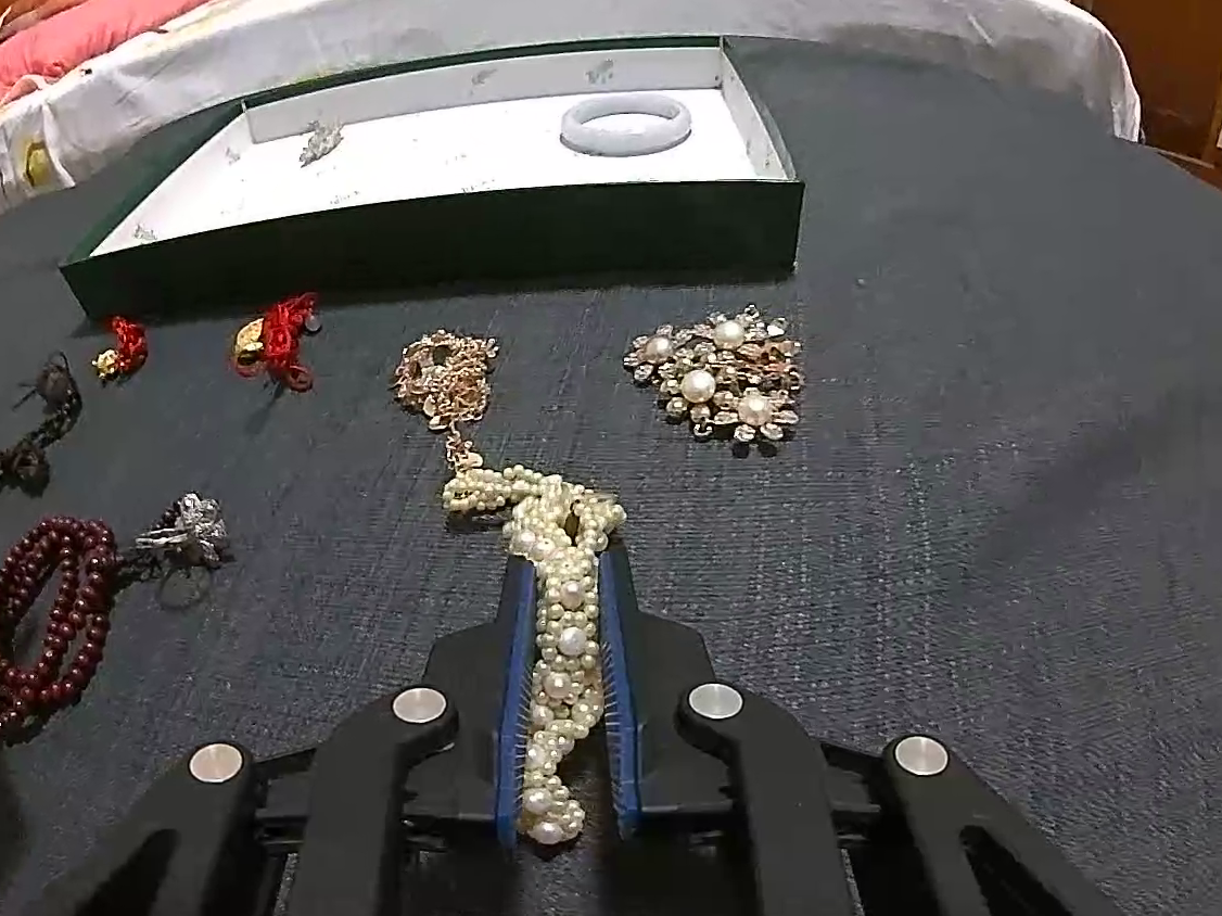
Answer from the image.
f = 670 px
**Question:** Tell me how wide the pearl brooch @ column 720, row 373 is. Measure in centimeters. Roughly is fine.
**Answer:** 4 centimeters.

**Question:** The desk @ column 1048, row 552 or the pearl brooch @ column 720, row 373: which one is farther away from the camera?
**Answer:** The pearl brooch.

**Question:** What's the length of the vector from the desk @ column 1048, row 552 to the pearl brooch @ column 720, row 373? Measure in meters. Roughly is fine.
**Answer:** 0.10 meters.

